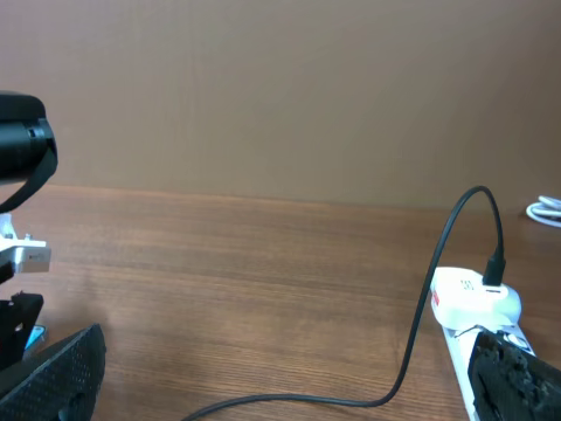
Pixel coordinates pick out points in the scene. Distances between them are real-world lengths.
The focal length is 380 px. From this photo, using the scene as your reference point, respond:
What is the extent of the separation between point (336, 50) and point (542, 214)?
0.41 metres

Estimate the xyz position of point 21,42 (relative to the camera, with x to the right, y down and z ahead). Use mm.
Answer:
(-411, -267, 605)

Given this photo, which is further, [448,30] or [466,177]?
[466,177]

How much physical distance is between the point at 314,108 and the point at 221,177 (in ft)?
0.65

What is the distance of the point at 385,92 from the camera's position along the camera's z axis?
56.3cm

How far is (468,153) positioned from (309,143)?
0.25m

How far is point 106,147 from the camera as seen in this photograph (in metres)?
0.66

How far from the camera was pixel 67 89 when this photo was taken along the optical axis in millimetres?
628

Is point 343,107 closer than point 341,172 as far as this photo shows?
Yes

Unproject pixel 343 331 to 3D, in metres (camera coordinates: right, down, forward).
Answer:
(0.061, 0.117, 0.367)

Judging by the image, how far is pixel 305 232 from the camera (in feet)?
1.80

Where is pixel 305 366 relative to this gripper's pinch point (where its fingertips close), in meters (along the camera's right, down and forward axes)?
(0.020, 0.101, 0.233)

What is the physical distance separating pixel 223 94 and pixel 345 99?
189 mm

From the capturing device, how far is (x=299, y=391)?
0.999 feet

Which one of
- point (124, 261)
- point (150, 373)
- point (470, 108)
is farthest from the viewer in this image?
point (470, 108)

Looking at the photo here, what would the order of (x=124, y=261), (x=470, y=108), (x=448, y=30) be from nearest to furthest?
(x=124, y=261) < (x=448, y=30) < (x=470, y=108)

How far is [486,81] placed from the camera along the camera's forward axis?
0.54 m

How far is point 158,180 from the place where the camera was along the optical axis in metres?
0.68

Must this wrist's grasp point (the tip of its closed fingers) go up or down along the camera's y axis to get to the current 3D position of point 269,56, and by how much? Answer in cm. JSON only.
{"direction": "up", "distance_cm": 26.3}

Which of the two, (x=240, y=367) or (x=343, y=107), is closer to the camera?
(x=240, y=367)

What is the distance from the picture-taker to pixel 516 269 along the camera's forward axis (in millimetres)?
466

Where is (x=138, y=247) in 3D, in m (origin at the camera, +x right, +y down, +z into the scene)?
(-0.188, 0.049, 0.506)

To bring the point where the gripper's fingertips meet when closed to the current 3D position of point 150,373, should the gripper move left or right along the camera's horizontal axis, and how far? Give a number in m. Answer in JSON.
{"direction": "left", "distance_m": 0.111}

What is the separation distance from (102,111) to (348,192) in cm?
43.4

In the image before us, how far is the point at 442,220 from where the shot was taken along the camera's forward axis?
0.59 m

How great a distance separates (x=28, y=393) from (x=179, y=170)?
2.019 feet

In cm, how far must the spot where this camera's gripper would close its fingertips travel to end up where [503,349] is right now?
4.9
